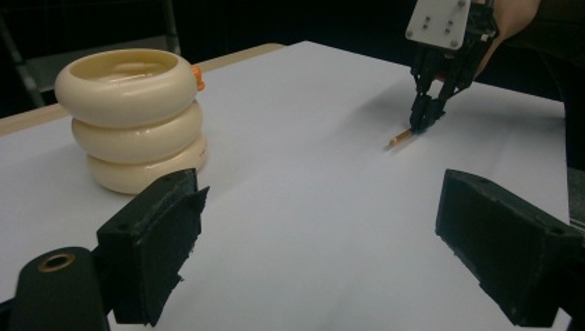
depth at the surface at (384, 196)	28 cm.
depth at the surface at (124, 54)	27 cm.
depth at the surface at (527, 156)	35 cm.
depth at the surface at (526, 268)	7 cm.
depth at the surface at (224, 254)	22 cm.
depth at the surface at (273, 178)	29 cm.
